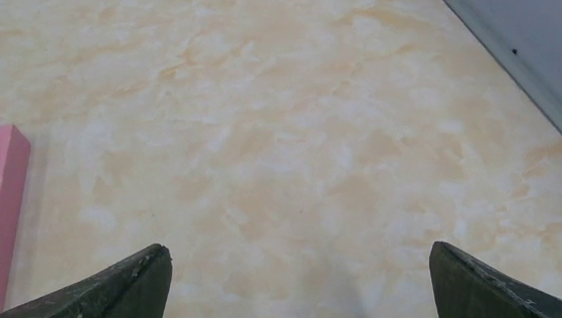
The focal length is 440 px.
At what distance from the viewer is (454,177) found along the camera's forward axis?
26.0 centimetres

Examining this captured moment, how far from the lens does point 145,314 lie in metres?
0.124

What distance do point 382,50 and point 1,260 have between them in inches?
11.27

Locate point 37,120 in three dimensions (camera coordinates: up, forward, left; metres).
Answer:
(0.026, 0.315, 0.168)

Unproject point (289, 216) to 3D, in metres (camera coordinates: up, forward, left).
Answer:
(-0.034, 0.250, -0.005)

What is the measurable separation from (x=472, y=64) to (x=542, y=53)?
0.065 metres

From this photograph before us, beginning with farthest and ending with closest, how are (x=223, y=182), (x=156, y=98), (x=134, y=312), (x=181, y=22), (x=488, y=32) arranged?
(x=181, y=22), (x=488, y=32), (x=156, y=98), (x=223, y=182), (x=134, y=312)

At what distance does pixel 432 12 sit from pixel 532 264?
0.234 m

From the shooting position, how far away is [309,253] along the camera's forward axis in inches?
9.24

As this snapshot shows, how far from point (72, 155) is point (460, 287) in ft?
0.846

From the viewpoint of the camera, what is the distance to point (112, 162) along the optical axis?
286 millimetres

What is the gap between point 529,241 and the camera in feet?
0.749

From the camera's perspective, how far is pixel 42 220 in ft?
0.856

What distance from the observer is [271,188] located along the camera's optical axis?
264 millimetres

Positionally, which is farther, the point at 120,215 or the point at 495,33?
the point at 495,33

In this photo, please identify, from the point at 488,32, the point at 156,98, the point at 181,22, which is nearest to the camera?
the point at 156,98

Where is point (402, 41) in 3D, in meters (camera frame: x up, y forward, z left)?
(0.093, 0.347, -0.097)

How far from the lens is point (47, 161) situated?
290 mm

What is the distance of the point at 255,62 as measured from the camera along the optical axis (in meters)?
0.340

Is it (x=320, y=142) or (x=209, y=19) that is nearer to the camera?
(x=320, y=142)

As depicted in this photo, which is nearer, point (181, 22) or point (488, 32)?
point (488, 32)

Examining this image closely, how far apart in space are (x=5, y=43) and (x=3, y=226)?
19.5 centimetres

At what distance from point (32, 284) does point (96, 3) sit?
0.875ft
